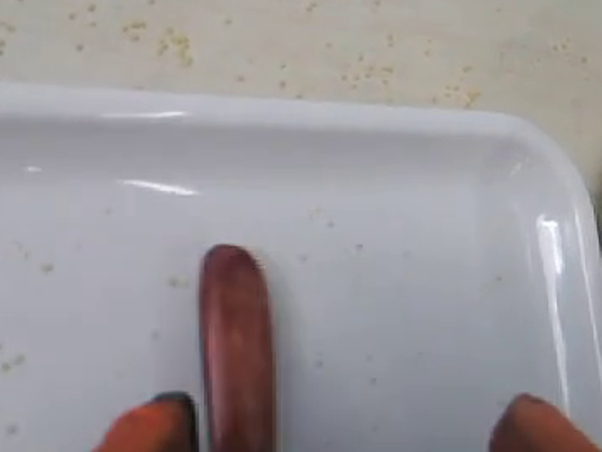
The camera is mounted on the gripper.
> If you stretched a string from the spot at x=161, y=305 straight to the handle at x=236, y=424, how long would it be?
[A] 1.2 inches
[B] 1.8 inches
[A] 1.2 inches
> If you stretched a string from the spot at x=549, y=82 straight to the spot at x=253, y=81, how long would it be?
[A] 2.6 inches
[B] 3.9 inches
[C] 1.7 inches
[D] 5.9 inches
[B] 3.9 inches
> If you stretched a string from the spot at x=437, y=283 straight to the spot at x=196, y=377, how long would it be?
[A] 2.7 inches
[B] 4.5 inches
[A] 2.7 inches
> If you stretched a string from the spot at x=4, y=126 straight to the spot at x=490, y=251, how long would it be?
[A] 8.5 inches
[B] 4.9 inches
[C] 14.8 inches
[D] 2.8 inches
[B] 4.9 inches
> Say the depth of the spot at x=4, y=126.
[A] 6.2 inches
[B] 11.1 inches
[A] 6.2 inches
